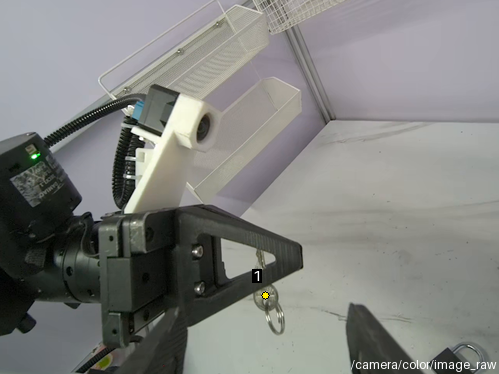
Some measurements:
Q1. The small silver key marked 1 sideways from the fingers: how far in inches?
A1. Right: 0.1 in.

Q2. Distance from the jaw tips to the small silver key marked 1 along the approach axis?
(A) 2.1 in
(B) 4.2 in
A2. (A)

